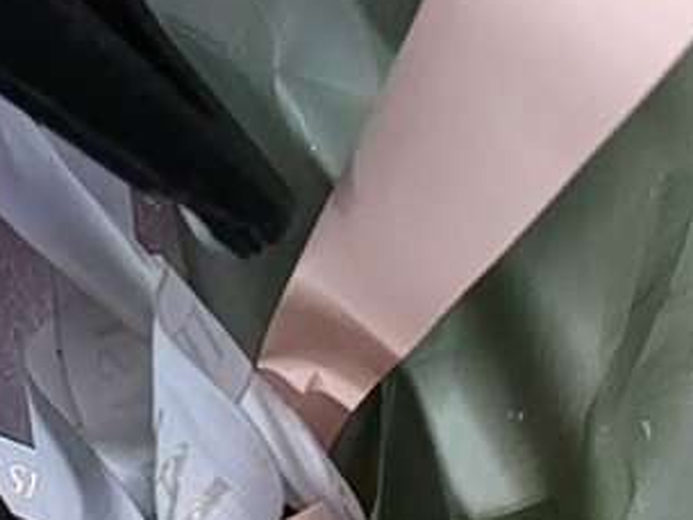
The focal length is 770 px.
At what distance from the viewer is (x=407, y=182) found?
90mm

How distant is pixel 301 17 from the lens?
6.60 inches

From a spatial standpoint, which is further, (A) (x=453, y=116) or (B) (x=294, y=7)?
(B) (x=294, y=7)

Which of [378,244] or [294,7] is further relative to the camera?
[294,7]

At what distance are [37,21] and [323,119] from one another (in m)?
0.11

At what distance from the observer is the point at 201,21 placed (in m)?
0.18

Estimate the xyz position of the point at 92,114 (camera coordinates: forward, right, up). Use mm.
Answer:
(71, -25, 14)

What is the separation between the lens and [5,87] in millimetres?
67

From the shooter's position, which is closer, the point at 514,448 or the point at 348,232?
the point at 348,232

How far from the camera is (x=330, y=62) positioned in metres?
0.17

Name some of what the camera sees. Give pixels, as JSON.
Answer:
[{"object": "paper", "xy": [641, 298]}]

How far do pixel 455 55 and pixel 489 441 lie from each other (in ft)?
0.26

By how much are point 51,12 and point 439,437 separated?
0.10 m

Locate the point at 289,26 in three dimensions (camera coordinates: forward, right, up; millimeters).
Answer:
(169, -12, 53)

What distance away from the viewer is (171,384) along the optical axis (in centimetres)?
9.5

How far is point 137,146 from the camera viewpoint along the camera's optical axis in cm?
7.5

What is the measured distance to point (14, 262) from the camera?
251mm

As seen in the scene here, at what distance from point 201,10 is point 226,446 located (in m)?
0.12
